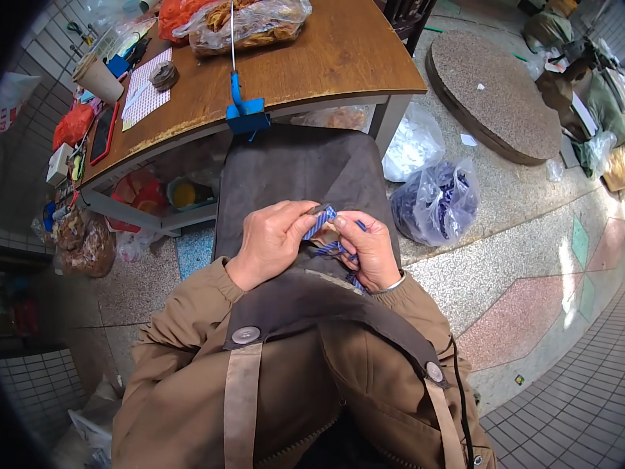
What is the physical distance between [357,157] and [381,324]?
36.3 cm

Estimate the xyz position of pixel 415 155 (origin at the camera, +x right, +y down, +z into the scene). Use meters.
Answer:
(0.449, -0.352, 0.944)

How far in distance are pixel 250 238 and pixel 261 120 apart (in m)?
0.209

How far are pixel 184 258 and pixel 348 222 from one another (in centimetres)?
102.4

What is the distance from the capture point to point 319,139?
1.625 ft

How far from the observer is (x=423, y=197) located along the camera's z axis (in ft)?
2.521

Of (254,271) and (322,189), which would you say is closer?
(254,271)

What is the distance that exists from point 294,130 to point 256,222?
306 mm

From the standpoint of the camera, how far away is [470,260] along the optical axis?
94.9cm

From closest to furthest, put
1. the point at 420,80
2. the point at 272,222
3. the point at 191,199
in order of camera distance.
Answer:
1. the point at 272,222
2. the point at 420,80
3. the point at 191,199

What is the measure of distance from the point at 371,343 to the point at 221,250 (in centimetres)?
35.3

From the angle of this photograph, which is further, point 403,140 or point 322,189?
point 403,140

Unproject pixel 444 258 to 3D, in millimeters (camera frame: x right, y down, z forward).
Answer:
(595, 111, 963)

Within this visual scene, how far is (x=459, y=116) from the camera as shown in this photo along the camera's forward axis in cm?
101.4

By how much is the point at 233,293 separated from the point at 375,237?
196 millimetres

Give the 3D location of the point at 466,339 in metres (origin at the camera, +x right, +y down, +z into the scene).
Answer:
(0.719, 0.508, 0.892)

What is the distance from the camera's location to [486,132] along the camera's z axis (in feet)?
3.029

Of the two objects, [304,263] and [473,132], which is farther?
[473,132]

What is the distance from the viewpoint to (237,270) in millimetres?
296

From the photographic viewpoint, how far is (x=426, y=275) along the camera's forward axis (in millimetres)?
964

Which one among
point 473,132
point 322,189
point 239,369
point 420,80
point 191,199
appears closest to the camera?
point 239,369

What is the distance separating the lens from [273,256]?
28.6 centimetres

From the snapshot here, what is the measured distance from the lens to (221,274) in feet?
0.952
